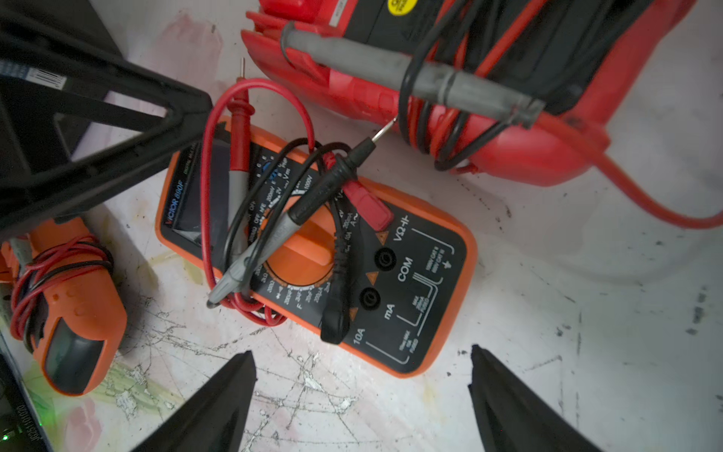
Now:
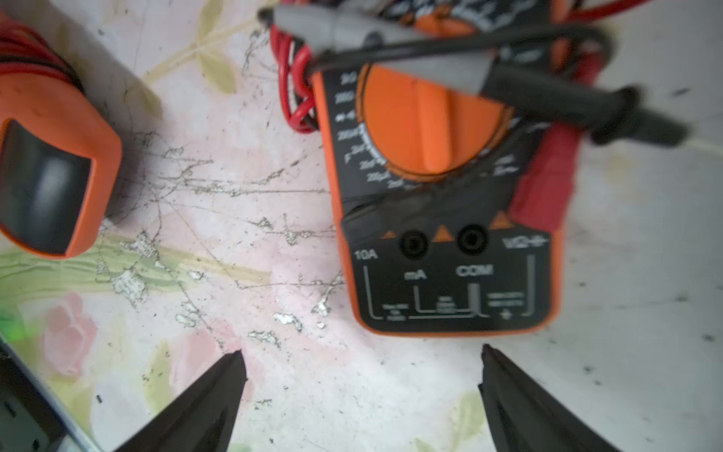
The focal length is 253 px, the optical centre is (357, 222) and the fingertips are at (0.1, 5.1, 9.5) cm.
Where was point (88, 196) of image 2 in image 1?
[100, 361]
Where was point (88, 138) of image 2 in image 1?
[104, 324]
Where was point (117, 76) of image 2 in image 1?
[134, 255]
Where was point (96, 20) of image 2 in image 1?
[126, 218]
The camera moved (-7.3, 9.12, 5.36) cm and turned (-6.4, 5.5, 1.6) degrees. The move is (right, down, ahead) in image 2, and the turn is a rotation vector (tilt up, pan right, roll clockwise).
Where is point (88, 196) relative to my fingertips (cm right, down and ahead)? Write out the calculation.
Same point in image 1: (100, 361)
Lens distortion: small, but non-square pixels can throw off triangulation
Depth ≈ 12.5 cm
Right of the camera = (x - centre x) · depth / focal length = (88 - 357) · 12.5 / 253 = -13.3 cm
Down from the camera = (y - centre y) · depth / focal length = (196 - 222) · 12.5 / 253 = -1.3 cm
From the fingertips = (right, down, depth) - fingertips = (-13.3, -1.3, 12.5) - (0.1, 5.1, 9.5) = (-13.4, -6.4, 3.0) cm
Between the fingers? no
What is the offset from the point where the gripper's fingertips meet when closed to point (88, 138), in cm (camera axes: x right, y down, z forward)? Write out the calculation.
Same point in image 1: (104, 324)
Lens distortion: small, but non-square pixels can throw off triangulation
Depth ≈ 11.8 cm
Right of the camera ≈ -12.6 cm
Down from the camera ≈ -3.7 cm
From the fingertips = (right, down, depth) - fingertips = (-12.6, -3.7, 11.8) - (0.1, 5.1, 9.5) = (-12.7, -8.8, 2.3) cm
Between the fingers? no
